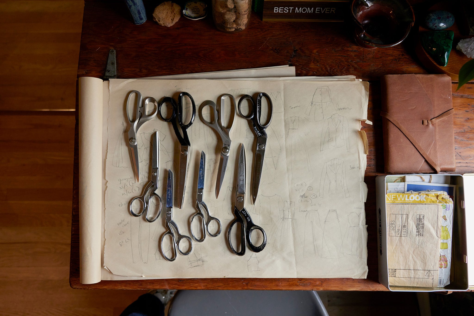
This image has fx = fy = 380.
Question: will need to grip the green malachite stone, how wide is it
Answer: Best guess: 6.7 centimeters.

Question: will need to grip the blue speckled egg, how wide is it
Answer: Best guess: 4.3 centimeters.

Question: how long is the thing, the blue speckled egg
Answer: About 6.3 centimeters, I think.

